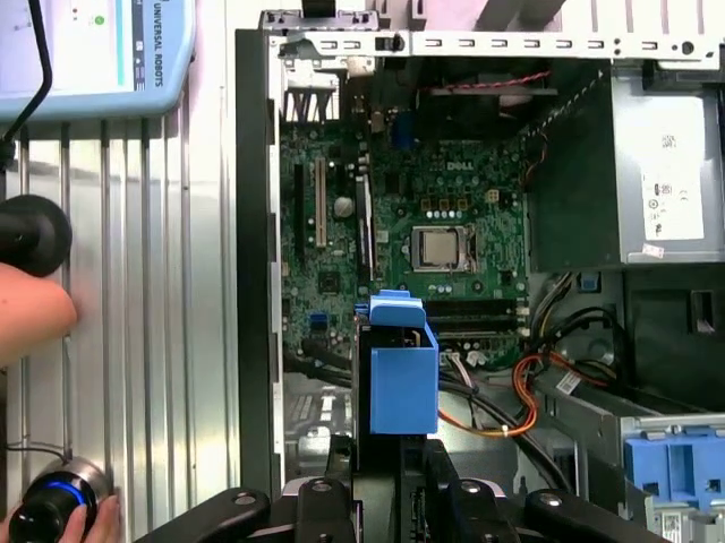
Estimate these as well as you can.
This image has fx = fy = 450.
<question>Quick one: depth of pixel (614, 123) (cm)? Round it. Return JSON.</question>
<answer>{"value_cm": 31}</answer>
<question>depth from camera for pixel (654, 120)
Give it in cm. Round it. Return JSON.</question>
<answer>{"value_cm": 31}</answer>
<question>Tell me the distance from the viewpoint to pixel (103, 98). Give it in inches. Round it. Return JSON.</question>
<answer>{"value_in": 16}</answer>
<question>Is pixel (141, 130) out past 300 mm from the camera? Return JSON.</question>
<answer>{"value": true}</answer>
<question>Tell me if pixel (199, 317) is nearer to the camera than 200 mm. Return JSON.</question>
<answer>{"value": false}</answer>
